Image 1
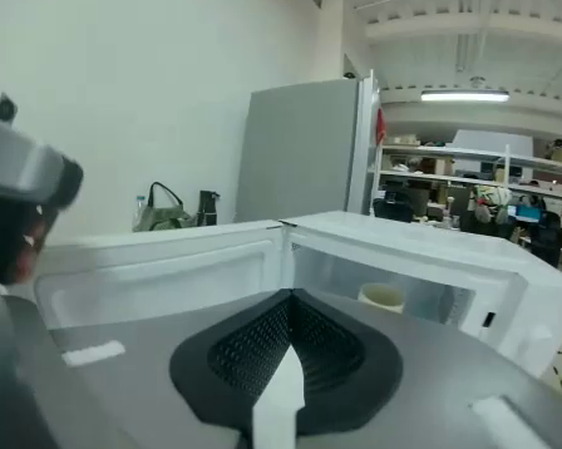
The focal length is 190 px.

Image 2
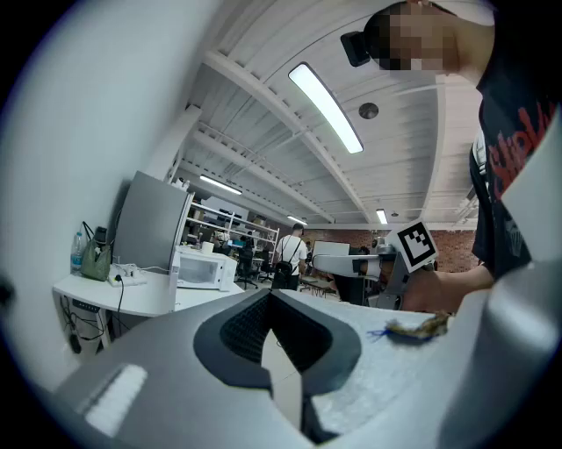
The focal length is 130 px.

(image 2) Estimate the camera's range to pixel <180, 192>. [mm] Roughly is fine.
Looks like 1009 mm.
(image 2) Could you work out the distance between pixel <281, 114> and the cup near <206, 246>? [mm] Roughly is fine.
My estimate is 1694 mm.
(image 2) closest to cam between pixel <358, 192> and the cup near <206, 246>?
The cup near <206, 246> is the nearer one.
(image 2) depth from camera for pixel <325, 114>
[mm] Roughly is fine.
About 1078 mm.
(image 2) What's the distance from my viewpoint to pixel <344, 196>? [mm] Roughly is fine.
Somewhere near 3549 mm.
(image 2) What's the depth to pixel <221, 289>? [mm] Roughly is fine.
The camera is 901 mm from pixel <221, 289>.
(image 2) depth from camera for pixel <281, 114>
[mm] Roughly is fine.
1377 mm from the camera.
